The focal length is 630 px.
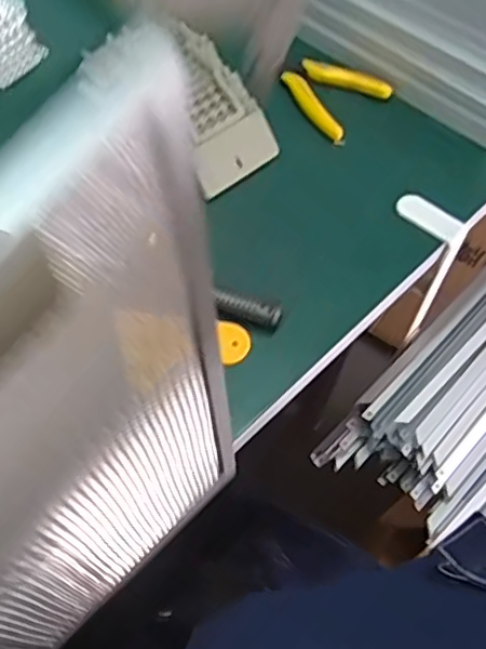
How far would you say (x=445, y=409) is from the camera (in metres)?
0.618

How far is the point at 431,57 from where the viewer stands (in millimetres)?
659

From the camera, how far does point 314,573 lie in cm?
47.0

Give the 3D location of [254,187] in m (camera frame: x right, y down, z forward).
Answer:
(0.007, -0.111, 0.626)

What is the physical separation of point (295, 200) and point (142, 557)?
35.7 centimetres

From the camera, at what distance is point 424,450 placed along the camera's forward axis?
62.0 centimetres

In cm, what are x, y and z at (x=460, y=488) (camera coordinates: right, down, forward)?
(21.1, 16.5, 62.3)

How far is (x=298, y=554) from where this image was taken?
502 mm

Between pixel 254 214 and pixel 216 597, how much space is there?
0.346 meters

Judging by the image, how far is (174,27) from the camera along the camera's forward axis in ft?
0.800

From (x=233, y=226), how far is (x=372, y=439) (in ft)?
0.825

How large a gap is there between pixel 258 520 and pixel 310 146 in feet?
1.157

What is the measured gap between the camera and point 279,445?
1.120 m

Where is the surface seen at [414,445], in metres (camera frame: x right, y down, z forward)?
(0.164, 0.122, 0.622)

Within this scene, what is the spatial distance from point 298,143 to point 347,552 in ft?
1.238

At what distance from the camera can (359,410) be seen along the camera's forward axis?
0.665 m

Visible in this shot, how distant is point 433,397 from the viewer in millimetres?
620
